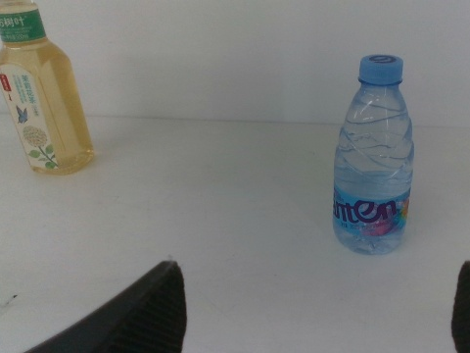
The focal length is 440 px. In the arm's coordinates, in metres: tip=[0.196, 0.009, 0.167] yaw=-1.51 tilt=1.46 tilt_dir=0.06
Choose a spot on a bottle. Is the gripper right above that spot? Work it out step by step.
Bottle: at (376, 145)
Going straight down, the gripper lands: below the image
Error right in the image ≈ 0.055 m
Error up in the image ≈ 0.221 m
Image right, in the arm's axes = (cos(yaw), sin(yaw)) = (cos(-1.51), sin(-1.51)) = (0.061, -0.998)
Image up, in the arm's axes = (-sin(yaw), cos(yaw)) = (0.998, 0.061)
Move = error right × image right + error up × image up = 0.055 × (0.061, -0.998) + 0.221 × (0.998, 0.061) = (0.224, -0.041) m
Goal = tip + move = (0.196, 0.009) + (0.224, -0.041) = (0.420, -0.032) m
Length of the move = √(0.224² + (-0.041)²) = 0.228 m
Lined up (within 0.02 m)? 0.228 ≥ 0.02, so no
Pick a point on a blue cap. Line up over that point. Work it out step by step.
Blue cap: at (380, 67)
Going straight down, the gripper lands: below the image
Error right in the image ≈ 0.054 m
Error up in the image ≈ 0.224 m
Image right, in the arm's axes = (cos(yaw), sin(yaw)) = (cos(-1.51), sin(-1.51)) = (0.061, -0.998)
Image up, in the arm's axes = (-sin(yaw), cos(yaw)) = (0.998, 0.061)
Move = error right × image right + error up × image up = 0.054 × (0.061, -0.998) + 0.224 × (0.998, 0.061) = (0.227, -0.040) m
Goal = tip + move = (0.196, 0.009) + (0.227, -0.040) = (0.423, -0.031) m
Length of the move = √(0.227² + (-0.040)²) = 0.230 m
Lined up already (within 0.02 m)? 0.230 ≥ 0.02, so no
